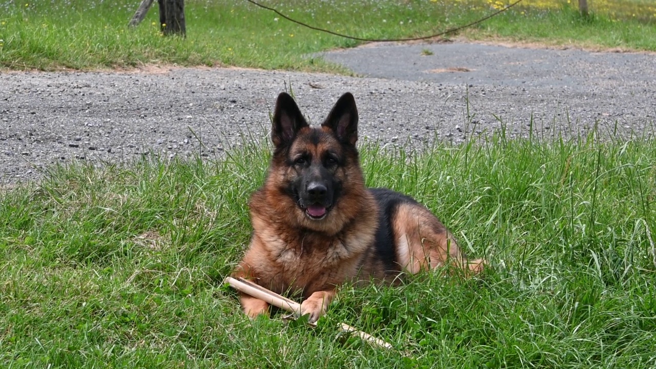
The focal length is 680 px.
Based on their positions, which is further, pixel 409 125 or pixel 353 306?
pixel 409 125

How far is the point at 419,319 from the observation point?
349 cm

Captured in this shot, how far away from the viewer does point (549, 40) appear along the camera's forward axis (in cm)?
1562

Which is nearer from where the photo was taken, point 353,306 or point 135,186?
point 353,306

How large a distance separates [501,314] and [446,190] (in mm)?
1608

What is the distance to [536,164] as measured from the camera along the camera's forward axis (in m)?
5.04

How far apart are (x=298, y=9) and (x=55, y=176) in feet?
54.3

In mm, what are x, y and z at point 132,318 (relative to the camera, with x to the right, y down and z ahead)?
(-981, 672, 3434)

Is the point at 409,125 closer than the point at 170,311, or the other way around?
the point at 170,311

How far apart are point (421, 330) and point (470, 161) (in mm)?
2115

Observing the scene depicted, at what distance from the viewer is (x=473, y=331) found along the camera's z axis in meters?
3.38

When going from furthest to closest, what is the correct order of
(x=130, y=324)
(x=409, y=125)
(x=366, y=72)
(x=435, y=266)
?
1. (x=366, y=72)
2. (x=409, y=125)
3. (x=435, y=266)
4. (x=130, y=324)

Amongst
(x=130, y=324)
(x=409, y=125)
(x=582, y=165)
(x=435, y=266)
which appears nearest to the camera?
(x=130, y=324)

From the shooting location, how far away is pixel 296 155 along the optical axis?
13.1 ft

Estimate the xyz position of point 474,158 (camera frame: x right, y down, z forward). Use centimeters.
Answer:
(113, -20, 527)

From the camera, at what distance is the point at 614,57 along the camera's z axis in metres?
13.4

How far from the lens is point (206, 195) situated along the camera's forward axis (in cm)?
471

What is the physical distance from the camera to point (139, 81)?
855cm

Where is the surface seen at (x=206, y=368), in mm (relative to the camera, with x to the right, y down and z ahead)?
(-554, 843, 3131)

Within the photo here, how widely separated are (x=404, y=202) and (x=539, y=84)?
683 centimetres

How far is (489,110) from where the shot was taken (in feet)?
26.3

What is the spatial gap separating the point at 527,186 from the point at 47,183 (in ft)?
11.0

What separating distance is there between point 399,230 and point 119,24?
919cm
